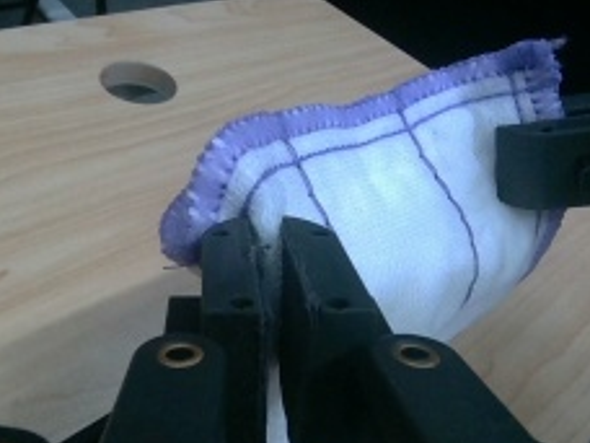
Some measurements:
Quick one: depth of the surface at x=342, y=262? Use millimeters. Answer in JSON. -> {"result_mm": 90}
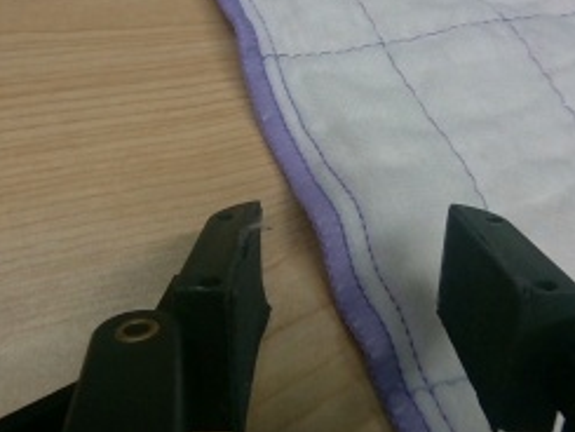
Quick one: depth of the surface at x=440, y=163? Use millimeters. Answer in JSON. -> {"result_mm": 137}
